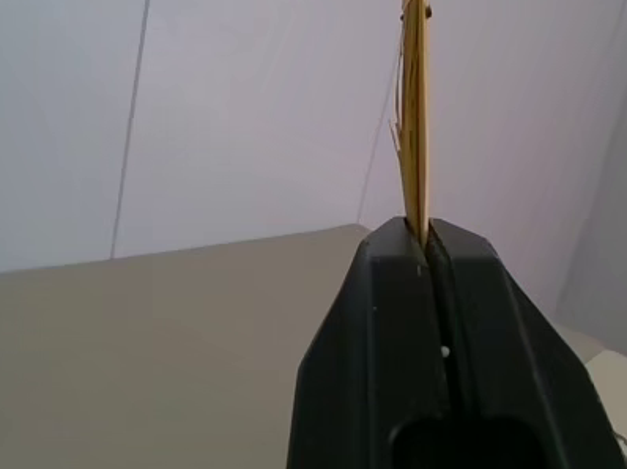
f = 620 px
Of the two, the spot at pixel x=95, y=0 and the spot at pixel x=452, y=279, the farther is the spot at pixel x=95, y=0.
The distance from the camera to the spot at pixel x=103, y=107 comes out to 60.7 centimetres.
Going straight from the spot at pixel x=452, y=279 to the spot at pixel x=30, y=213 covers 59.7 centimetres.
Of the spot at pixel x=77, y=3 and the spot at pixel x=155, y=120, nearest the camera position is the spot at pixel x=77, y=3.
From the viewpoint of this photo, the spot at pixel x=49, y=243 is 62.5 centimetres away.
